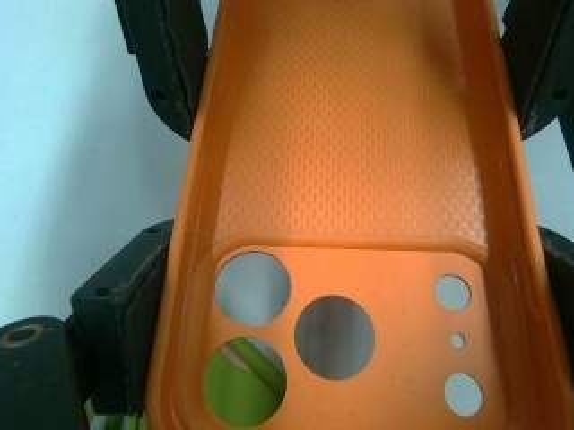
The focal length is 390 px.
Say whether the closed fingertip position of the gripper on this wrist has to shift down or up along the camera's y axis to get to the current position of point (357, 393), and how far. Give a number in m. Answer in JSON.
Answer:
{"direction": "down", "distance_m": 0.024}

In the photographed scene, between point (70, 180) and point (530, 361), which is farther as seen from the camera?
point (70, 180)

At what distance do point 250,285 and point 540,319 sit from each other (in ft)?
0.347

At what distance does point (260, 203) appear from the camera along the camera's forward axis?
0.084 meters

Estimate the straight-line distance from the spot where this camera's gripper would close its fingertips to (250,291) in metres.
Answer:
0.055

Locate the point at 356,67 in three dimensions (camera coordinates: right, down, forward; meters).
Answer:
(0.018, -0.037, 0.097)

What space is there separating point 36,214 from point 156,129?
61mm

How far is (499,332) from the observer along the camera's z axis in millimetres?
71

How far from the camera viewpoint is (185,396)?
0.230 feet

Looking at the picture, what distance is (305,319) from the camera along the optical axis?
149 millimetres

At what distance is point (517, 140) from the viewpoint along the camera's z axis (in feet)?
0.251

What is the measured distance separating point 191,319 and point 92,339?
1.8 centimetres

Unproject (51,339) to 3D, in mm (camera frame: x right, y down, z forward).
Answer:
(-35, 19, 60)

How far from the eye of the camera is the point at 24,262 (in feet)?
0.525

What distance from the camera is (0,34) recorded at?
0.670 feet

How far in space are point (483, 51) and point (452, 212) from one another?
0.134 feet

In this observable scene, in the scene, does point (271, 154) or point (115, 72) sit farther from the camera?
point (115, 72)

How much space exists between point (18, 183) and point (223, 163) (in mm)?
132

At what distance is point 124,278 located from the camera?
66 mm

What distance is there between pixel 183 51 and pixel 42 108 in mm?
134

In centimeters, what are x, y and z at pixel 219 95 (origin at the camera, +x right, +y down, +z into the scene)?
(-1.6, -2.8, 9.4)

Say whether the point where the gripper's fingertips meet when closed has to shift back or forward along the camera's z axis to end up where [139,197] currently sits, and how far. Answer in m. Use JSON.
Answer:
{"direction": "forward", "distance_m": 0.056}

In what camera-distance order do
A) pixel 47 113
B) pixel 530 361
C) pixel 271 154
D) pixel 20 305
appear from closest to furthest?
pixel 530 361 → pixel 271 154 → pixel 20 305 → pixel 47 113

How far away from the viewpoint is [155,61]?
0.281 ft

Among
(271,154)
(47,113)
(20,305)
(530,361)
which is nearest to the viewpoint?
(530,361)

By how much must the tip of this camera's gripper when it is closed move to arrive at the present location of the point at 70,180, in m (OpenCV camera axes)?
(-0.109, -0.023, 0.060)

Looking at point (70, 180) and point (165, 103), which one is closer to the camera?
point (165, 103)
